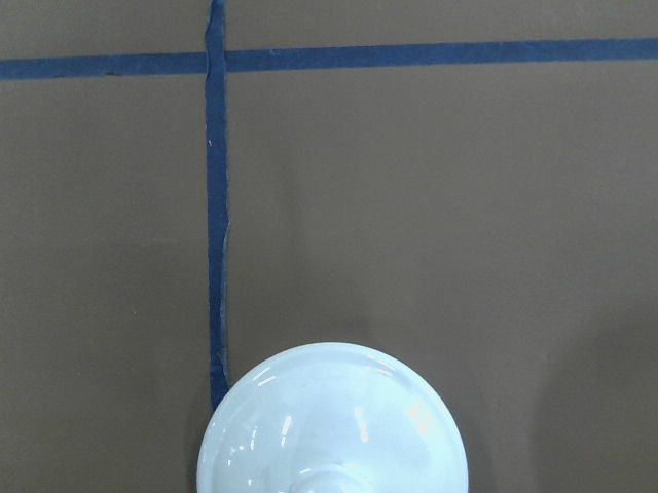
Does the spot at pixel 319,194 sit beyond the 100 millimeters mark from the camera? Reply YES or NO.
YES
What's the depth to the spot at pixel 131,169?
213 millimeters.
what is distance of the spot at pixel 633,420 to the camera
208 millimeters, roughly.
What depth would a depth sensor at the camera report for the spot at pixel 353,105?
That's 214 millimeters.
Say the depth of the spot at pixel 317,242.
Depth: 211 millimeters.
